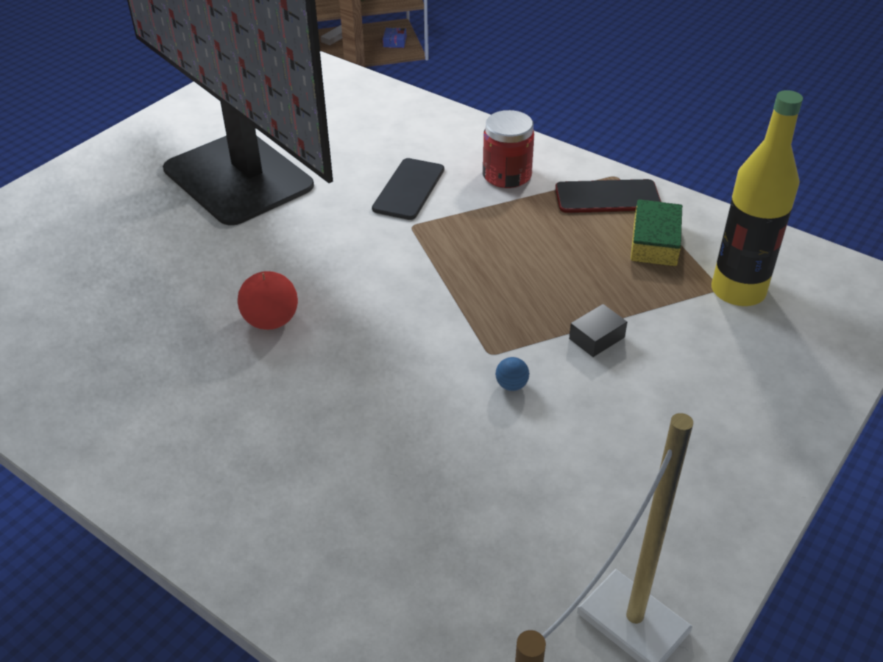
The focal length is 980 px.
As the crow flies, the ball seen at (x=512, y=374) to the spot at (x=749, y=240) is 0.4 m.
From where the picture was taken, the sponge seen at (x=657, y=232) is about 1.4 m away.
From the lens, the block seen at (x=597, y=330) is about 1.3 m away.
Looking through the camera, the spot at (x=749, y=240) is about 1.3 m away.
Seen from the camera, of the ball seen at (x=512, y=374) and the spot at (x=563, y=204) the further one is the spot at (x=563, y=204).
